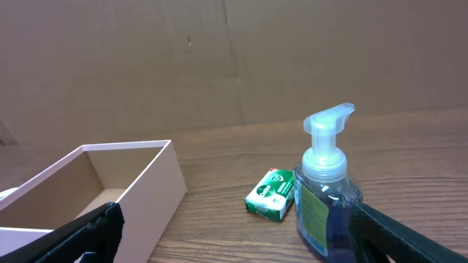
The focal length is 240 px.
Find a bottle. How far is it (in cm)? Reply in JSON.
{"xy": [327, 193], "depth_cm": 22.1}
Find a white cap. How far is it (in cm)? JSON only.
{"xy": [324, 158], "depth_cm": 22.1}
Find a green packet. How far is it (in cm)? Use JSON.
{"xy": [268, 199], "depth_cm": 33.1}
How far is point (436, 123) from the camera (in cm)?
48.2
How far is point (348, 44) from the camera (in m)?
0.516
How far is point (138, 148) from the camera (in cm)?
40.4
